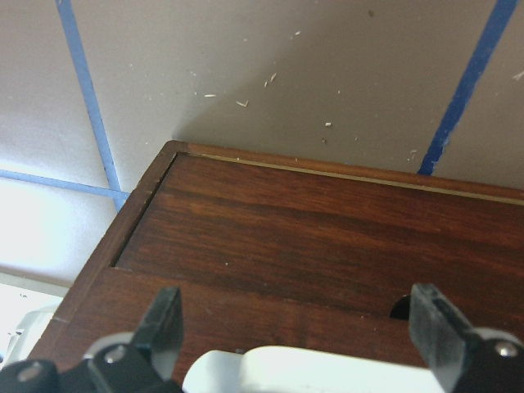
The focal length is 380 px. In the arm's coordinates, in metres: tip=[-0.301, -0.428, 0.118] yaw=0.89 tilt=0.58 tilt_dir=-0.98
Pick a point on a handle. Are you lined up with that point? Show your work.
Handle: at (310, 368)
Spot straight below the gripper: (324, 125)
Error right in the image ≈ 0.010 m, after correcting for the viewing angle (in raw pixels, the point is left of the landing spot)
Error up in the image ≈ -0.009 m
Image right, in the arm's axes = (cos(yaw), sin(yaw)) = (cos(0.89), sin(0.89)) = (0.629, 0.777)
Image up, in the arm's axes = (-sin(yaw), cos(yaw)) = (-0.777, 0.629)
Move = error right · image right + error up · image up = 0.010 · (0.629, 0.777) + (-0.009) · (-0.777, 0.629) = (0.013, 0.002) m
Target = tip + move = (-0.301, -0.428) + (0.013, 0.002) = (-0.288, -0.426) m
Length of the move = √(0.013² + 0.002²) = 0.013 m
Lined up (within 0.02 m)? 0.013 < 0.02, so yes
